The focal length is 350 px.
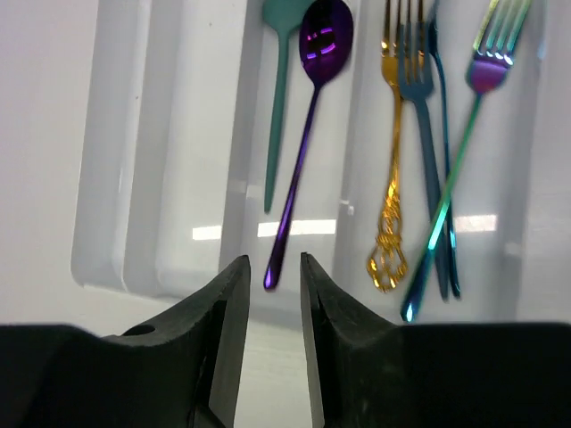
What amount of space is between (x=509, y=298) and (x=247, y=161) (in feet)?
0.639

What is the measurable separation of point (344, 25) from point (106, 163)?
8.80 inches

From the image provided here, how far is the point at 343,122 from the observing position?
9.71 inches

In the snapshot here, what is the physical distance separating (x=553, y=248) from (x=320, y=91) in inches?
6.94

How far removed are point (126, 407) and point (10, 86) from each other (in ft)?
1.457

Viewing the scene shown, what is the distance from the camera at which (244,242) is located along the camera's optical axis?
10.57 inches

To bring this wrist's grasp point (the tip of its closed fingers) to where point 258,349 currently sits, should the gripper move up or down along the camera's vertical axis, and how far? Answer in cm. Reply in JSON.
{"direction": "down", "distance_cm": 8.1}

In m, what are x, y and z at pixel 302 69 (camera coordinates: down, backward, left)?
(-0.107, -0.256, -0.011)

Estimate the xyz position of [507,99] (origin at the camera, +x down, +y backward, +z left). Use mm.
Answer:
(-71, -212, -134)

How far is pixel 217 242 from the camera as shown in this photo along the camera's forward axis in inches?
10.91

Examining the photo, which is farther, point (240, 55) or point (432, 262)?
point (240, 55)

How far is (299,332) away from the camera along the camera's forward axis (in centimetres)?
25.5

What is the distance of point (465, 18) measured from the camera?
218 millimetres

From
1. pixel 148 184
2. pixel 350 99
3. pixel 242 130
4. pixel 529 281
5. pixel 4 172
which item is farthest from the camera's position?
pixel 4 172

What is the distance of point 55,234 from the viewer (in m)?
0.336

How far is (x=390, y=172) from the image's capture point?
9.04 inches

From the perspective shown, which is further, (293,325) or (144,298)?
(144,298)

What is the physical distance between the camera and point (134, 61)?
0.305 meters

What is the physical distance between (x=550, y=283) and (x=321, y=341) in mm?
201

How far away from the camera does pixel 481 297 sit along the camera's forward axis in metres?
0.213

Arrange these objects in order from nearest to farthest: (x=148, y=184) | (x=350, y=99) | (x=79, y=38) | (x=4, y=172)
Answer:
(x=350, y=99) < (x=148, y=184) < (x=79, y=38) < (x=4, y=172)

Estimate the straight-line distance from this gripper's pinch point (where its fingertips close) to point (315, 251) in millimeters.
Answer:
106

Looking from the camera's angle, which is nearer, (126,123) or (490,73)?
(490,73)

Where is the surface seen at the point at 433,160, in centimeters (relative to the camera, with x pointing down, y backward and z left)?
(-3.4, -21.7, -9.0)

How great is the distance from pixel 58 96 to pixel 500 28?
375mm

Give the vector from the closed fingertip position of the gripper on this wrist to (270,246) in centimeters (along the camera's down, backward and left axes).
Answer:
(0.3, -11.2, 0.7)

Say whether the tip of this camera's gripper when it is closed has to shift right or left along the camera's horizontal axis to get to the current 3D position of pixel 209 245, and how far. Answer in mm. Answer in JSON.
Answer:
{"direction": "left", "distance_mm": 56}
